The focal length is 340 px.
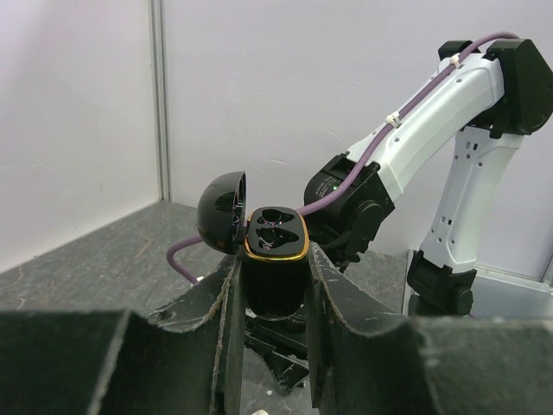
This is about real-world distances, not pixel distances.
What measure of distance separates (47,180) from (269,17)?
60.2 cm

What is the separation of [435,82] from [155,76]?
0.785 metres

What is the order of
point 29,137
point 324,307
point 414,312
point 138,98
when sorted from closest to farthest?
point 324,307
point 414,312
point 29,137
point 138,98

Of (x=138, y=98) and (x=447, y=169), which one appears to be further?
(x=138, y=98)

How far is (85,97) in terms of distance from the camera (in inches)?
29.26

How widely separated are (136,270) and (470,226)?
589 mm

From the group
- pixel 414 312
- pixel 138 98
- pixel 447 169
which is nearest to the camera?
pixel 414 312

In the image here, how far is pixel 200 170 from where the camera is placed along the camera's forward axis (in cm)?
98.3

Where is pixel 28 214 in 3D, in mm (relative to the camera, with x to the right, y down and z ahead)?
(-514, 11, 681)

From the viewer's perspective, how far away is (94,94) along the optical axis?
0.763 metres

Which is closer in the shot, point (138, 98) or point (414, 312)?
point (414, 312)

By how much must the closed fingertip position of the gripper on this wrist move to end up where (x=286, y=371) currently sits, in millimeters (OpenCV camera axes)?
(8, 179, 261)

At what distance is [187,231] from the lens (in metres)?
0.840

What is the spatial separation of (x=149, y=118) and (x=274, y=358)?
0.771 meters

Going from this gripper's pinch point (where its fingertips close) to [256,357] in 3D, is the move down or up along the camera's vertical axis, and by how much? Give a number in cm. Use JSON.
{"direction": "down", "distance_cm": 19.7}

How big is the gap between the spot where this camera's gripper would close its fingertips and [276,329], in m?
0.258

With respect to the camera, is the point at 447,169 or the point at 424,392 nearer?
the point at 424,392

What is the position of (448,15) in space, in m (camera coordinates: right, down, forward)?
(0.324, -0.374, 0.649)

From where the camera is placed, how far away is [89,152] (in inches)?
30.79

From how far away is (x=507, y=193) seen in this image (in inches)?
28.08

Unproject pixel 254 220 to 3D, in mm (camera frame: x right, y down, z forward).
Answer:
(-11, 4, 135)

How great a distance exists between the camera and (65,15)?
2.179 ft

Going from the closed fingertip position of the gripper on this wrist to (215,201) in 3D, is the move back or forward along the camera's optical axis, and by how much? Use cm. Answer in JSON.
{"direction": "back", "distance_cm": 3.7}

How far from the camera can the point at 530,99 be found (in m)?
0.359

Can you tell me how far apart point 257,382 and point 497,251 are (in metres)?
0.619

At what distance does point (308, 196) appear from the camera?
0.358 m

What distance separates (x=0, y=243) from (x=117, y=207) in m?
0.281
